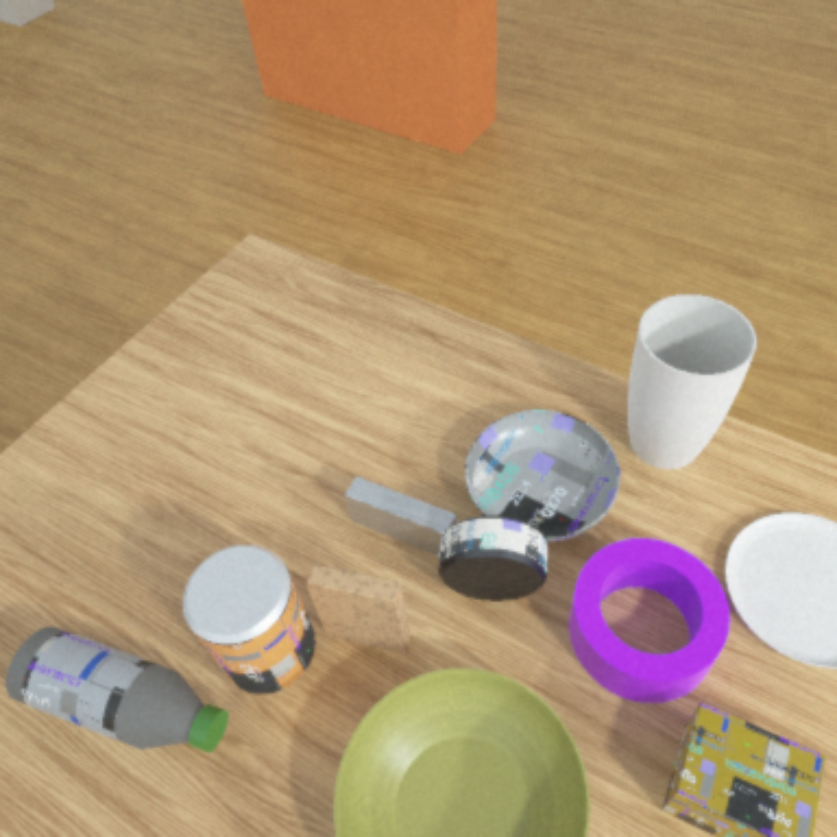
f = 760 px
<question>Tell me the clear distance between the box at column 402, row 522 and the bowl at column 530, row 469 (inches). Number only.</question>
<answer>0.9</answer>
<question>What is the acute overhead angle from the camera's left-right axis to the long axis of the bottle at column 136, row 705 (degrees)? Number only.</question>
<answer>21</answer>
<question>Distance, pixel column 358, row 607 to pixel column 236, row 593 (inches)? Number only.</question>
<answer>3.4</answer>
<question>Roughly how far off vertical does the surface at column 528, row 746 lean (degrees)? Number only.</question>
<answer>47</answer>
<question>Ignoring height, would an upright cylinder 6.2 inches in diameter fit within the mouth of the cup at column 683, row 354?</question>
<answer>no</answer>
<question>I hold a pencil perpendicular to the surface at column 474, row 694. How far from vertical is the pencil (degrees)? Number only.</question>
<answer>52</answer>
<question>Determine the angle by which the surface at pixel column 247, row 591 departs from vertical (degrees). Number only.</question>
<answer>90</answer>
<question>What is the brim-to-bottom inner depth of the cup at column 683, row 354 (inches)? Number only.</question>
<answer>5.6</answer>
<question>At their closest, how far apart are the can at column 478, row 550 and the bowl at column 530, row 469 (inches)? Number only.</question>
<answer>0.4</answer>
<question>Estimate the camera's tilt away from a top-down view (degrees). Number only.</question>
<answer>38</answer>
